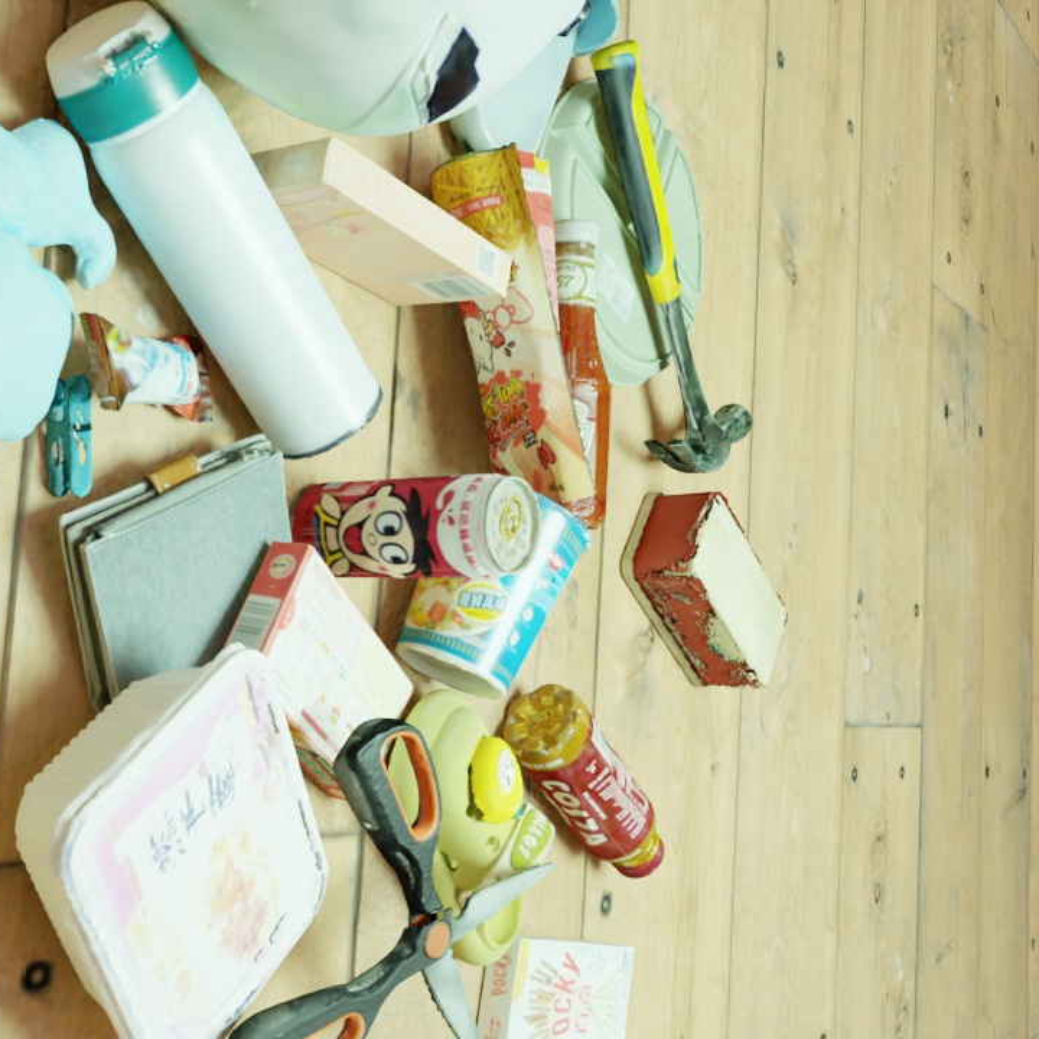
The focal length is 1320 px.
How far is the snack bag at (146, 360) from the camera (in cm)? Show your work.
Opposite edges: (79, 314), (211, 418)
Physical span ≈ 7.8 cm
Apparent span = sqrt((211 - 79)^2 + (418 - 314)^2) = 168 px
Distance from the camera = focal length * physical span / apparent span = 1320 * 7.8 / 168 = 61.3 cm
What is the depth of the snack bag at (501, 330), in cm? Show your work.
Opposite edges: (476, 153), (553, 501)
Physical span ≈ 21.7 cm
Apparent span = sqrt((553 - 476)^2 + (501 - 153)^2) = 356 px
Distance from the camera = focal length * physical span / apparent span = 1320 * 21.7 / 356 = 80.5 cm
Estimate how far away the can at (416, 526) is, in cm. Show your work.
Opposite edges: (291, 526), (539, 526)
Physical span ≈ 13.0 cm
Apparent span = 539 - 291 = 248 px
Distance from the camera = focal length * physical span / apparent span = 1320 * 13.0 / 248 = 69.2 cm
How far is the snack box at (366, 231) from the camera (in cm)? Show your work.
Opposite edges: (256, 153), (477, 300)
Physical span ≈ 14.3 cm
Apparent span = sqrt((477 - 256)^2 + (300 - 153)^2) = 265 px
Distance from the camera = focal length * physical span / apparent span = 1320 * 14.3 / 265 = 71.2 cm
